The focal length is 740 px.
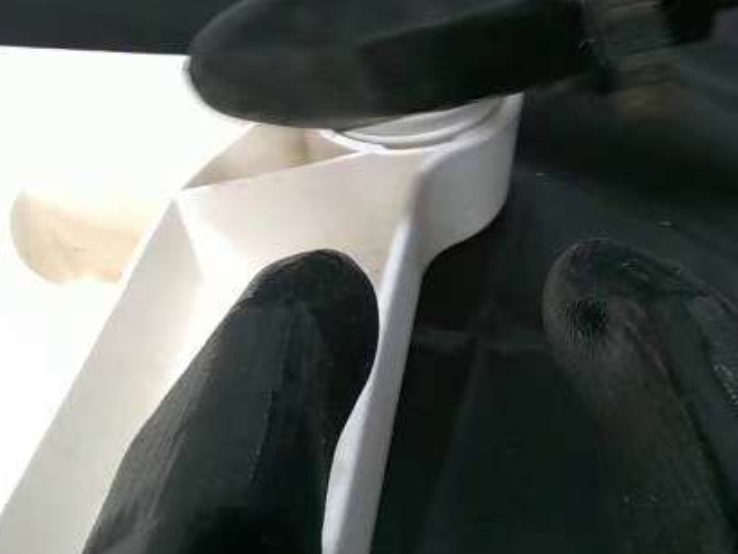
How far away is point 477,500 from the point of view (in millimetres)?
152

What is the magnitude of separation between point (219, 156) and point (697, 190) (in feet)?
0.431

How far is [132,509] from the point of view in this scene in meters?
0.062

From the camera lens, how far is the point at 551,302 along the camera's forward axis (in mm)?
99

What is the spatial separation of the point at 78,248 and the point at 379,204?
83 millimetres

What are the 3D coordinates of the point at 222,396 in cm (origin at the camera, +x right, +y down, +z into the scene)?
(-1.3, 1.1, 6.8)

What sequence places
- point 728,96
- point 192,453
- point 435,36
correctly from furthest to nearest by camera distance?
point 728,96
point 435,36
point 192,453

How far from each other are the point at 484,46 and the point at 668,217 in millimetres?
102

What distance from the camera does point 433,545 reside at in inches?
5.82

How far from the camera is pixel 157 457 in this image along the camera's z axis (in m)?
0.065

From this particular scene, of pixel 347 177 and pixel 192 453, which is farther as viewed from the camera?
pixel 347 177

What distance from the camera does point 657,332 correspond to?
0.234 ft

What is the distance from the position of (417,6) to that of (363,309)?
57 millimetres

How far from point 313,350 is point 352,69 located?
0.068 meters

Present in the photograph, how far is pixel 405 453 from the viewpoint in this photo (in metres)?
0.160

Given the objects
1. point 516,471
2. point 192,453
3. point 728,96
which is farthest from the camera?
point 728,96

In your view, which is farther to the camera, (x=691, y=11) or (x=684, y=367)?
(x=691, y=11)

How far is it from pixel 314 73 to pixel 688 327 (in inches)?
3.35

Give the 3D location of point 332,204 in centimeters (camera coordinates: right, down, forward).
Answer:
(-0.8, -1.7, 17.3)

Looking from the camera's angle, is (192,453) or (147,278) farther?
(147,278)

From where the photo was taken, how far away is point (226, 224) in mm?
176

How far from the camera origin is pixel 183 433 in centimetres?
6.5

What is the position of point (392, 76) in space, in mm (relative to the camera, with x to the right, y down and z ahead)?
(4, -35, 127)
